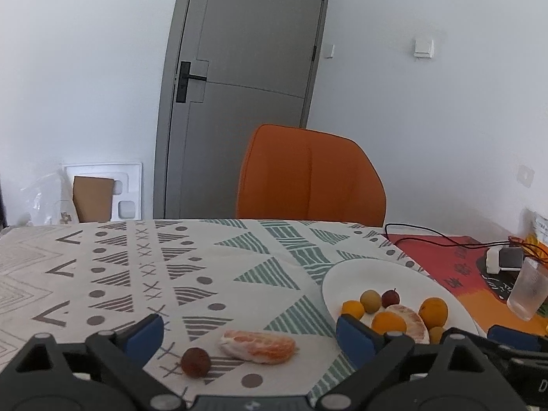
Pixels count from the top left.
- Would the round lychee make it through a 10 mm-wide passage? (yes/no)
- No
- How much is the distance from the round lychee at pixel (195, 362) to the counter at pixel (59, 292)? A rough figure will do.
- 178 mm
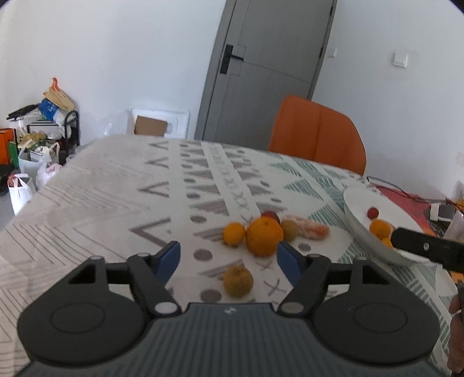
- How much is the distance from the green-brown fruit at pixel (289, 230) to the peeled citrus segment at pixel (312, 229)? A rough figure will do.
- 38 mm
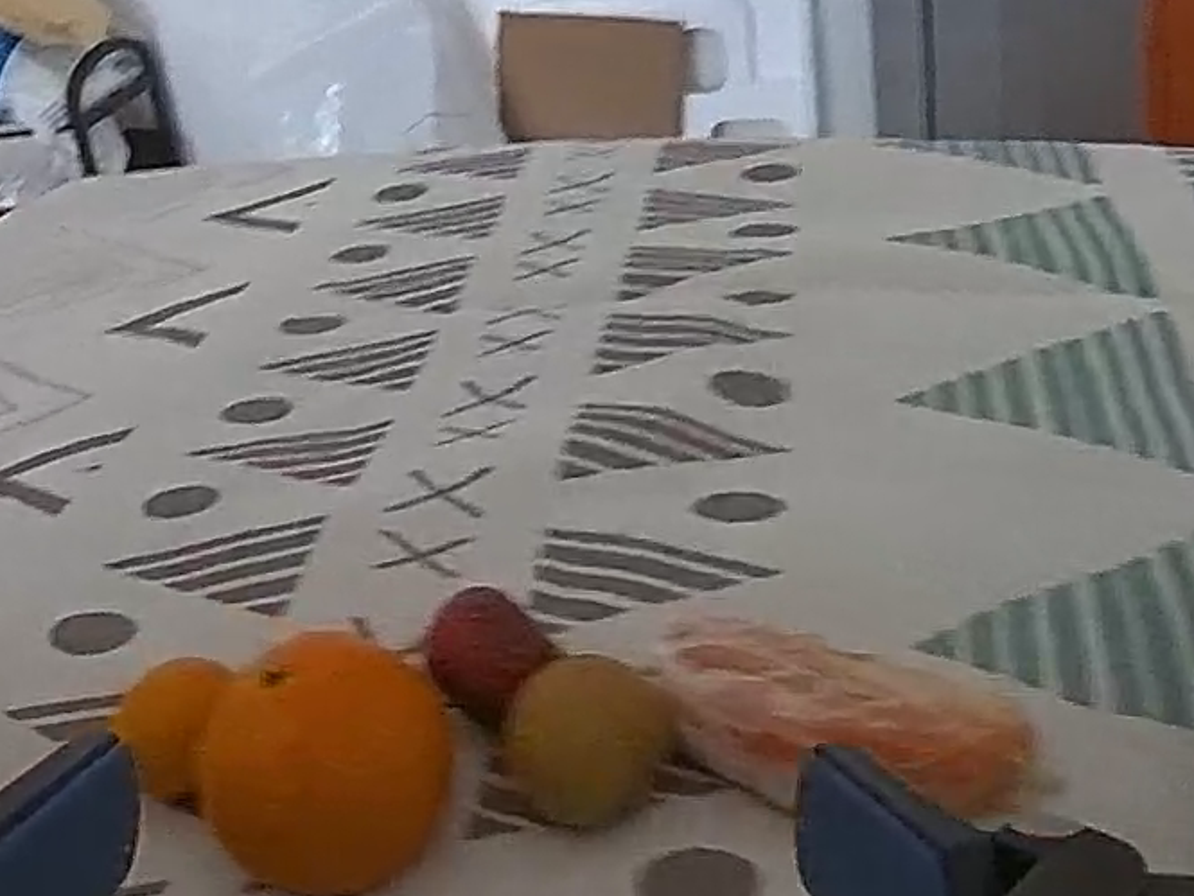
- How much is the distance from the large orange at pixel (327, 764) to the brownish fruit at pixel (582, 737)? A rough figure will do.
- 40 mm
